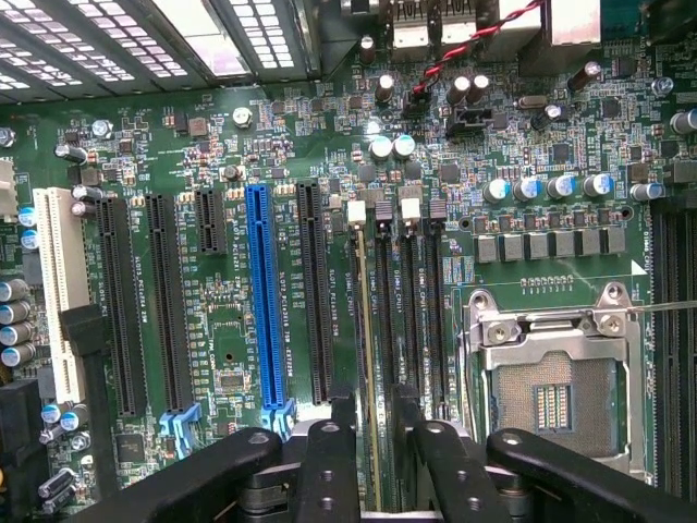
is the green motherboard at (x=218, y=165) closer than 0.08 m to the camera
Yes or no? No.
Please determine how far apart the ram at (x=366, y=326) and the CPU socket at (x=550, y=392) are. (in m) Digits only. 0.083
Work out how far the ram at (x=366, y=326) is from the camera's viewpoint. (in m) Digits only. 0.176
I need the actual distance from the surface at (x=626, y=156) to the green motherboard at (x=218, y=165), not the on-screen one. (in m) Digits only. 0.169
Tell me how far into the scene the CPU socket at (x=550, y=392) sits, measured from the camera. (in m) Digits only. 0.180
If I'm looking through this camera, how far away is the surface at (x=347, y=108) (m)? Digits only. 0.176
